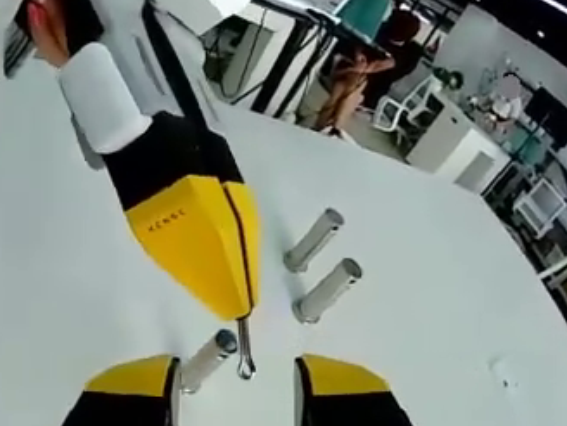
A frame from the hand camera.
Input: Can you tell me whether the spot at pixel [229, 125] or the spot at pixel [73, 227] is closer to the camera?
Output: The spot at pixel [73, 227].
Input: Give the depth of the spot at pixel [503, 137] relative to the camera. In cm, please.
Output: About 364.8 centimeters.
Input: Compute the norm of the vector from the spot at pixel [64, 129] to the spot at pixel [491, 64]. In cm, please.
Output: About 595.3 centimeters.
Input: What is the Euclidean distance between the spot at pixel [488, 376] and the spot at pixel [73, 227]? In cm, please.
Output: About 48.3 centimeters.
